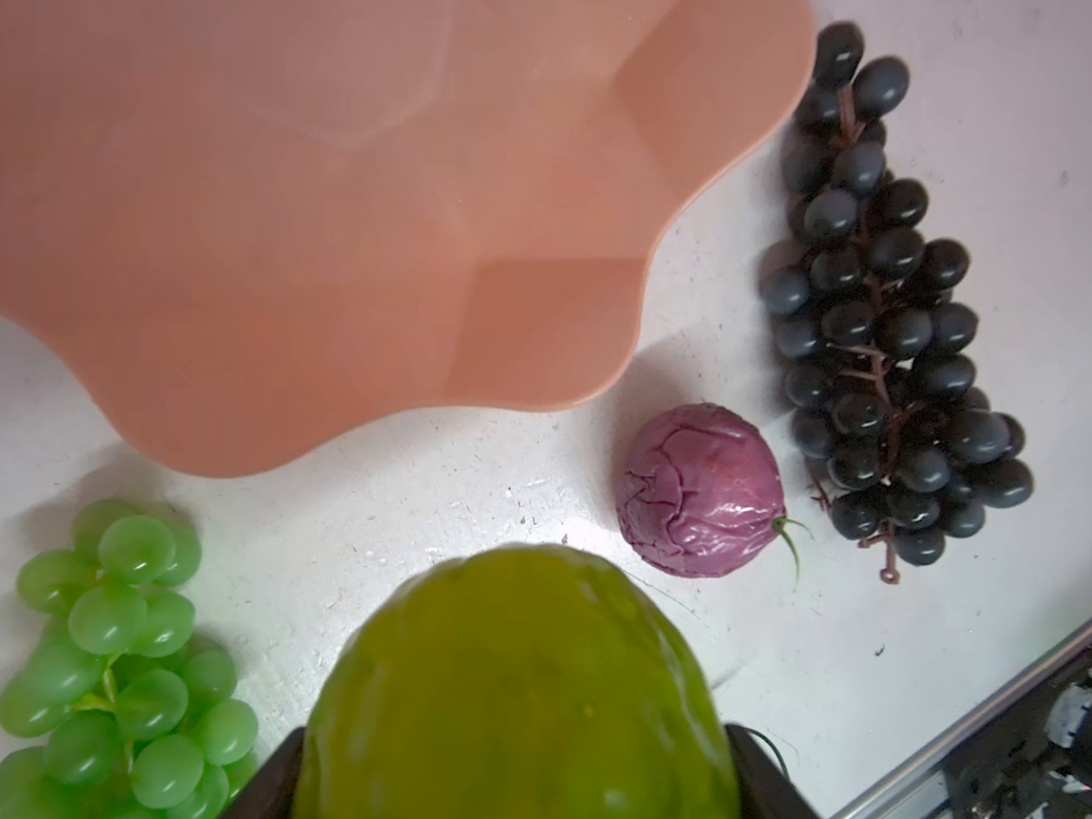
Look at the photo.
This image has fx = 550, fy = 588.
The photo shows the cut-off mauve ball, relative to the fruit bowl at x=319, y=197, on the right.
Sliding the cut-off mauve ball over to the fruit bowl at x=319, y=197 would move it in the image in this vertical direction: up.
